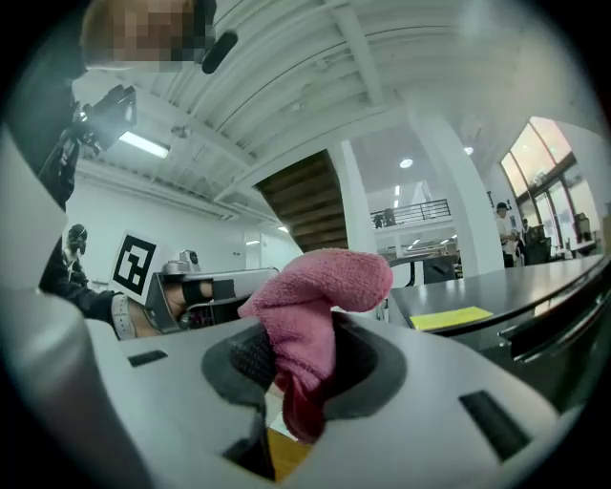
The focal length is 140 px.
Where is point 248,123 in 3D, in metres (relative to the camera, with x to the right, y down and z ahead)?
(-0.620, -1.333, 1.324)

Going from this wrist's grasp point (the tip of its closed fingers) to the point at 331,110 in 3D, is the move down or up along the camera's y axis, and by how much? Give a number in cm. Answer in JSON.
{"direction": "up", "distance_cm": 144.3}

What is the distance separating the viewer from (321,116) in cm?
128.1

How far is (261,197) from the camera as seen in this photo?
248.4cm

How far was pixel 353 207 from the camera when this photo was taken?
123.8cm

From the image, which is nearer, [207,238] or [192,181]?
[192,181]

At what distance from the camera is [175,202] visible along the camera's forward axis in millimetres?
2022

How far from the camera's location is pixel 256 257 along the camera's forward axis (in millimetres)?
3422

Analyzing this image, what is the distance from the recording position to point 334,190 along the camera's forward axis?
211.7 centimetres

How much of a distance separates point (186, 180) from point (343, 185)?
8.381 feet

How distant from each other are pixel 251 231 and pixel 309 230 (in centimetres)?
171.6

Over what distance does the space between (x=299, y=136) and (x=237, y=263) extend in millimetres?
2920

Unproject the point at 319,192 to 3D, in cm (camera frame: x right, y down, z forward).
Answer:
(26.0, -78.1, 226.0)

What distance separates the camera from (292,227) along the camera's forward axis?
286.3 cm

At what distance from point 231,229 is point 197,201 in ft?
3.752

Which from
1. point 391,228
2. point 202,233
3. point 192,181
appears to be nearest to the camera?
point 192,181

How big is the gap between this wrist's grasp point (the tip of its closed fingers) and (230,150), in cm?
202.9

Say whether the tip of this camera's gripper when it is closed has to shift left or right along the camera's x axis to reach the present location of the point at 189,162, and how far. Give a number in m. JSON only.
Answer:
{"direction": "left", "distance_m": 1.666}

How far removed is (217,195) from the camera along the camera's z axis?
2246mm

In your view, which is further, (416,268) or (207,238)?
(207,238)

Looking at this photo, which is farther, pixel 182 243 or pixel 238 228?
pixel 238 228

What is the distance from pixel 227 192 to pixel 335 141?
1806mm

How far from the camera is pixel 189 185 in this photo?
2156 millimetres

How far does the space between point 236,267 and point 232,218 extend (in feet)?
3.793

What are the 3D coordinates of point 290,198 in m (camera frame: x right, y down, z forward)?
(-0.216, -0.736, 2.434)

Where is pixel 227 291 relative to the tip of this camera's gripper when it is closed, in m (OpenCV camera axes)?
(-0.072, 0.001, 0.031)

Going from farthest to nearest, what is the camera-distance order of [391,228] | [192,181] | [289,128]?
[391,228] → [192,181] → [289,128]
